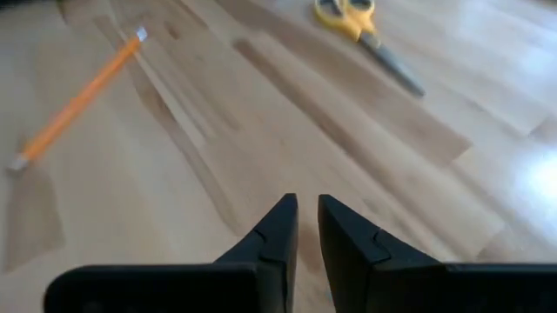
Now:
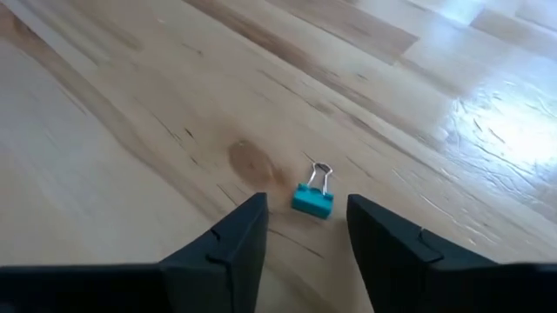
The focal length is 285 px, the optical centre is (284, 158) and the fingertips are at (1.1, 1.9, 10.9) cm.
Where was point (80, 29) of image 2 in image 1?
[197, 107]
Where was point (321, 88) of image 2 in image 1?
[374, 187]
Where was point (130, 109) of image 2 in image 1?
[229, 184]
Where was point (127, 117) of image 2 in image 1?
[226, 191]
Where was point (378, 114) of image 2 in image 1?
[419, 216]
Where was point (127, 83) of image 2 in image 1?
[228, 161]
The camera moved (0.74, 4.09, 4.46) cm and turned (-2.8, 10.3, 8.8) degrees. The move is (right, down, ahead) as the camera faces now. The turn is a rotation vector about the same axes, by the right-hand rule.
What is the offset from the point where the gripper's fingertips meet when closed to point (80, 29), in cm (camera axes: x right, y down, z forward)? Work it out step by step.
Match in image 1: (197, 107)
Lens distortion: small
Corrected for the turn = (197, 107) rotated by (2.8, -10.3, -8.8) degrees = (127, 107)
Shift in y = 107 - 29 = 78 px
Pixels from centre = 107 - 158 = -51 px
Depth = (focal length × move down - pixels from centre × move ahead) / shift = (285 × 4.09 - (-51) × 4.46) / 78 = (1165.65 - (-227.46)) / 78 = 1393.11 / 78 = 17.9 cm
Right of the camera ≈ -13.0 cm
Down from the camera ≈ -8.2 cm
From the fingertips = (right, down, depth) - fingertips = (-13.0, -8.2, 17.9) - (1.1, 1.9, 10.9) = (-14.1, -10.1, 7.0) cm
Would closing now pinch that exact spot? no
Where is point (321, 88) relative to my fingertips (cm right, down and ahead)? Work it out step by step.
Match in image 1: (374, 187)
Lens distortion: small
Corrected for the turn = (374, 187) rotated by (2.8, -10.3, -8.8) degrees = (322, 162)
Shift in y = 162 - 88 = 74 px
Pixels from centre = 162 - 158 = 4 px
Depth = (focal length × move down - pixels from centre × move ahead) / shift = (285 × 4.09 - 4 × 4.46) / 74 = (1165.65 - 17.84) / 74 = 1147.81 / 74 = 15.5 cm
Right of the camera = (x - centre x) × depth / focal length = (321 - 284) × 15.5 / 285 = 2.0 cm
Down from the camera = (y - centre y) × depth / focal length = (88 - 158) × 15.5 / 285 = -3.8 cm
From the fingertips = (right, down, depth) - fingertips = (2.0, -3.8, 15.5) - (1.1, 1.9, 10.9) = (0.9, -5.7, 4.6) cm
Would closing now pinch that exact spot? no
